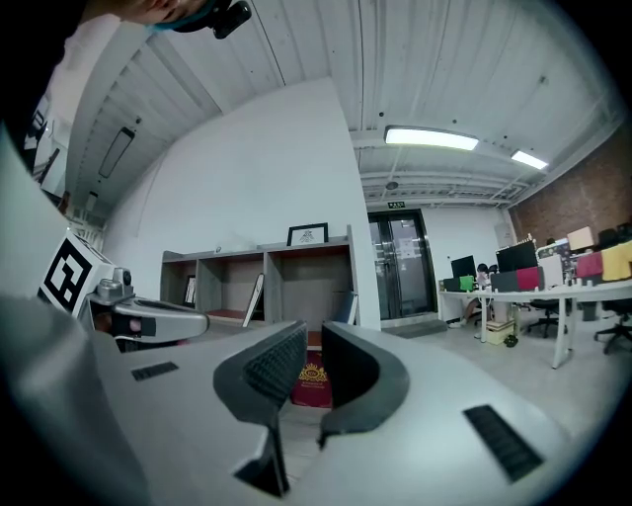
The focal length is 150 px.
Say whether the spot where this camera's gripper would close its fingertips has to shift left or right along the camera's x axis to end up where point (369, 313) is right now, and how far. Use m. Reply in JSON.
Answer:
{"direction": "right", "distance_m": 0.185}

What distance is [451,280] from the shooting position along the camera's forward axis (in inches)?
85.84

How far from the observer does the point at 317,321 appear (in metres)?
0.491

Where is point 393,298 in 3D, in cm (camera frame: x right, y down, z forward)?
(162.8, 102.6, 287.6)

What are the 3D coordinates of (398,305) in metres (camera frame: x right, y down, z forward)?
(1.730, 1.171, 2.822)

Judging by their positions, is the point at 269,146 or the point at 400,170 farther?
the point at 400,170

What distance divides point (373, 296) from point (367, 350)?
446mm

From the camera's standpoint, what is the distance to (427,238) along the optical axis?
2.880 meters

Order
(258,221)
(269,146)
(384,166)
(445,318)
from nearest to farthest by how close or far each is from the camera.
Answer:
(258,221) → (269,146) → (384,166) → (445,318)

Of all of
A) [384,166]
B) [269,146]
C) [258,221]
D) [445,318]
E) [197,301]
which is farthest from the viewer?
[445,318]

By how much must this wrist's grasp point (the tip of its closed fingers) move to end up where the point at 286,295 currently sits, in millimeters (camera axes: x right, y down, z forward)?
(-102, 110, 422)

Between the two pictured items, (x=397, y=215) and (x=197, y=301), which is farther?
(x=397, y=215)

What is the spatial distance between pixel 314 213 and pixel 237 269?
0.400m

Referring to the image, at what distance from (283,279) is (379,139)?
1.893 m

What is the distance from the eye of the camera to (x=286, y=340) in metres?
0.081

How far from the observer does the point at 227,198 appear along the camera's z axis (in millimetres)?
696

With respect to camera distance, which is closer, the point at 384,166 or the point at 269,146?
the point at 269,146

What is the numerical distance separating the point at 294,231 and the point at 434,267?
134.24 inches

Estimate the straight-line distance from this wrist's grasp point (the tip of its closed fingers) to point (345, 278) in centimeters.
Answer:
41.4

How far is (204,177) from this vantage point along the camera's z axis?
79.4 centimetres

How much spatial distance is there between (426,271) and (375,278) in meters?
3.242

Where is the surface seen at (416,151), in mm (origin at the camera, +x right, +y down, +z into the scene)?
(1472, -1461, 1724)

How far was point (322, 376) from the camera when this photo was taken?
403mm

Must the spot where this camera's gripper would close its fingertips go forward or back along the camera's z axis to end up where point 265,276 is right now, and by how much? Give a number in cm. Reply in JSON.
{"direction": "forward", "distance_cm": 31.3}

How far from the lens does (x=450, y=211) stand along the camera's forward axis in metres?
2.837

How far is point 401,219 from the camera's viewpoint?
3.176 meters

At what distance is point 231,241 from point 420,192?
366.6cm
